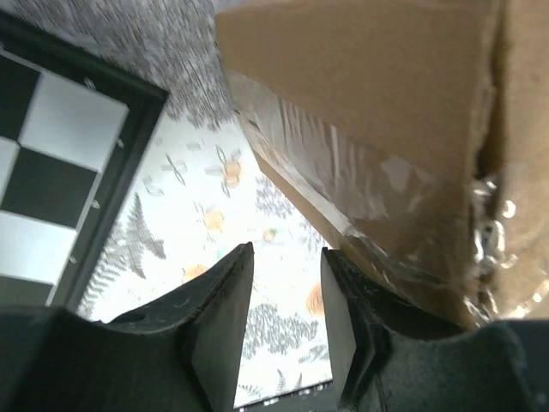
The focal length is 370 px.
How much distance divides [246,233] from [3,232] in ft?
0.445

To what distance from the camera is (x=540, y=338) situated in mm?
32

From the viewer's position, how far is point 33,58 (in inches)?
6.30

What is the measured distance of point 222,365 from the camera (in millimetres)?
94

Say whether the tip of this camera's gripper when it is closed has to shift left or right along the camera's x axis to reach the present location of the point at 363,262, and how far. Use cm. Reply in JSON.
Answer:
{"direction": "right", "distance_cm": 2.5}

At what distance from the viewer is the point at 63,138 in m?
0.177

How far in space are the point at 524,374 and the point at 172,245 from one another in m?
0.230

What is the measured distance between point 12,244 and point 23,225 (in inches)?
0.49

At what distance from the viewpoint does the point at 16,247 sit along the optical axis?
0.192m

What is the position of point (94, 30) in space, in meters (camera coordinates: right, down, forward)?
(-0.086, -0.084, 0.180)

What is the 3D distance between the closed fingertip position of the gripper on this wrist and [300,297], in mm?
162

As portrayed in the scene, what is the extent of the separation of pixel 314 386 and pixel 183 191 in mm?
247

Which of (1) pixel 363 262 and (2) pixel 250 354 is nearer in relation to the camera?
(1) pixel 363 262

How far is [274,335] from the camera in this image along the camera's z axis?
310 millimetres

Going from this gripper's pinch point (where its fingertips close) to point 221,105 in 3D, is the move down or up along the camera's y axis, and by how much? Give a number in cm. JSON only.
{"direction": "up", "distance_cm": 7.8}

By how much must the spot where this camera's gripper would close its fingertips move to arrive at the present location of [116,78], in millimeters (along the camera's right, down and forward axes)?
(-77, -79, 24)

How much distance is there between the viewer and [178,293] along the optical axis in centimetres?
9.4

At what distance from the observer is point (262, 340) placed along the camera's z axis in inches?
12.14

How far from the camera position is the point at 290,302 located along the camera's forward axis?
299 mm

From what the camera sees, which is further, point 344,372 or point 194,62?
point 194,62

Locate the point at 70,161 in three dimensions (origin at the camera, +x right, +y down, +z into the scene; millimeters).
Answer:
(-99, -21, 183)

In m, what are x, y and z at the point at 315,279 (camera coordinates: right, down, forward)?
(0.033, 0.059, 0.297)

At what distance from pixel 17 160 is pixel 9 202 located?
22mm

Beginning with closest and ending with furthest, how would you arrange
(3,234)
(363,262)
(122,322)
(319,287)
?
(122,322), (363,262), (3,234), (319,287)

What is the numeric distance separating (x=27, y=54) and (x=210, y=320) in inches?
5.88

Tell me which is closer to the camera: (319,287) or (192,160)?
(192,160)

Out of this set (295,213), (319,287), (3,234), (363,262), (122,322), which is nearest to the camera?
(122,322)
